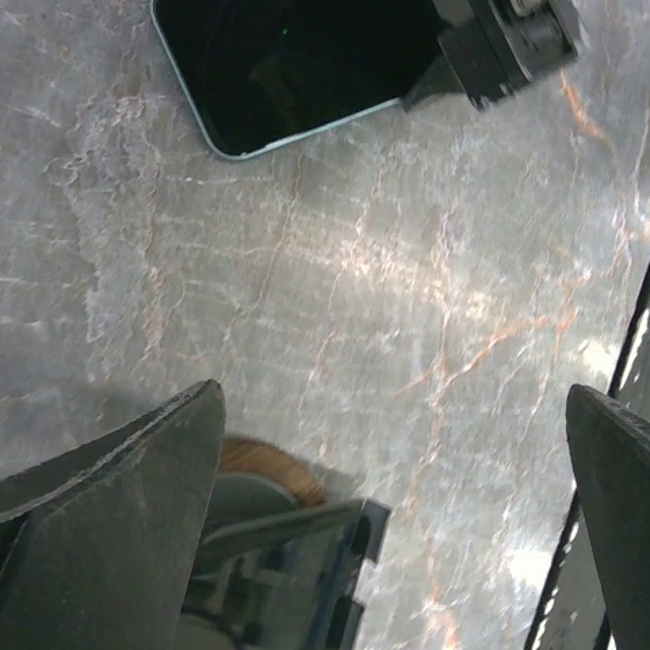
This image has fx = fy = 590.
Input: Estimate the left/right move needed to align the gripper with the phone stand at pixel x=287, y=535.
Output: It's 1.5in left.
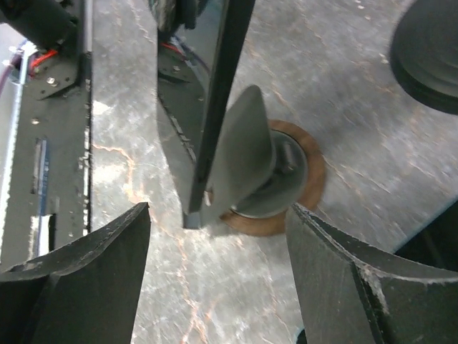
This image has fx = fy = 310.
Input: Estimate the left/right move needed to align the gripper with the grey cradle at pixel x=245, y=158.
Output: It's 0.6in right.
